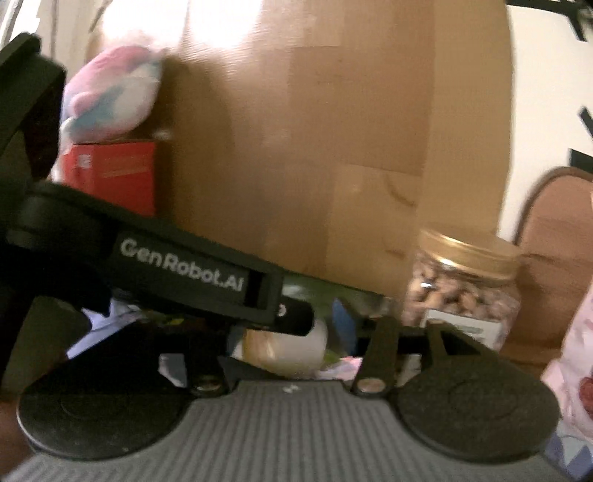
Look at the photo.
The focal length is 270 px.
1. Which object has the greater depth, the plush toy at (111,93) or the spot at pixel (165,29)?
the spot at pixel (165,29)
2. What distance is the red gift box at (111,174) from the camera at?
about 27.7cm
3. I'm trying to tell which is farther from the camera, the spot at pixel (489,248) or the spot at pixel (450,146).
the spot at pixel (450,146)
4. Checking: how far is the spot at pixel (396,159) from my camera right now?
about 24.3cm
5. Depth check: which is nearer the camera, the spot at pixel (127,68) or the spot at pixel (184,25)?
the spot at pixel (127,68)
